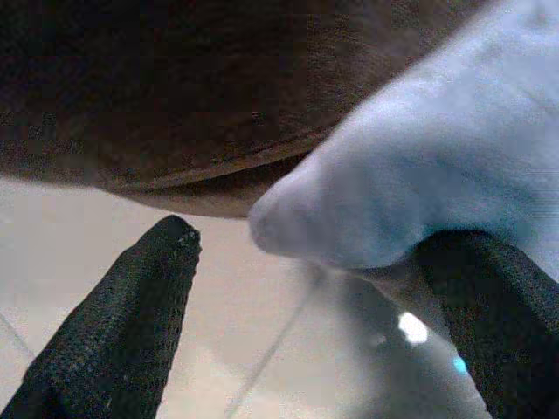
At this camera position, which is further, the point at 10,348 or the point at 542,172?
the point at 10,348

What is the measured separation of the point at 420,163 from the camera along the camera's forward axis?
0.08 m

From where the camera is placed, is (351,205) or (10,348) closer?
(351,205)

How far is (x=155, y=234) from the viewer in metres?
0.09

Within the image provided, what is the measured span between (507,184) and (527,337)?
31 mm

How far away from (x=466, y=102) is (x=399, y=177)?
2.1 cm

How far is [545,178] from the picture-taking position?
7.3cm

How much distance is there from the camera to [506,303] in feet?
0.22

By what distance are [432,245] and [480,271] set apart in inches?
0.68

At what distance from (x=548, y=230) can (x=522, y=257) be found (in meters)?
0.01

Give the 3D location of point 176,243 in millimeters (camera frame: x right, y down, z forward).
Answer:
(-26, 9, 88)

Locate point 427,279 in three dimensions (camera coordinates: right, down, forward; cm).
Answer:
(4.0, 1.9, 9.4)

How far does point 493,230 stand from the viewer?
82 mm

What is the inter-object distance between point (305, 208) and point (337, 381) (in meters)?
0.31

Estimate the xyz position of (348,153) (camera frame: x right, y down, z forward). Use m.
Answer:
(0.015, -0.013, 0.080)

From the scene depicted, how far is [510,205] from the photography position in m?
0.08

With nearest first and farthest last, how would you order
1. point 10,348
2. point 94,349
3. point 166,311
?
point 94,349, point 166,311, point 10,348

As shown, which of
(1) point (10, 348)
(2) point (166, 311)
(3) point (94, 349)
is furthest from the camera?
(1) point (10, 348)

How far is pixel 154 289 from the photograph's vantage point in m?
0.07

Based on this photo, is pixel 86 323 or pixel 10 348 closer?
pixel 86 323

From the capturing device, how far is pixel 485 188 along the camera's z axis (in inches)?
2.98

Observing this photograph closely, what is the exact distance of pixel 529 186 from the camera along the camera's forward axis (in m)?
0.07
